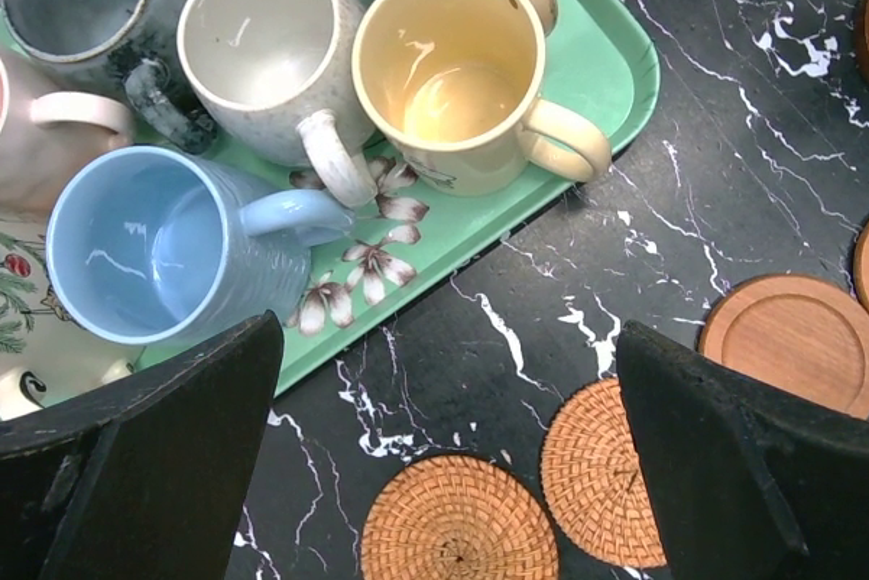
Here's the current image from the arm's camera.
Query: To correct an aim that landed on the white mug near [268, 23] when the tan mug near [448, 64] was the target, which way in the image should it move, right or left?
a: left
b: right
Result: b: right
Query: In the camera view, is neither 'the gripper is left of the white mug near [268, 23]' nor 'the white mug near [268, 23] is right of the gripper' false?
a: yes
b: no
Result: b: no
Query: If a tool sits on the left side of the light blue mug near [175, 245] in the camera's view and pushes it sideways, will the light blue mug near [175, 245] move away from the gripper?
a: no
b: yes
Result: a: no
Query: Treating the image as a 2D array with row 0 at the bottom, is the white mug near [268, 23] in a lower-numbered row than the light blue mug near [175, 245]?
a: yes
b: no
Result: b: no
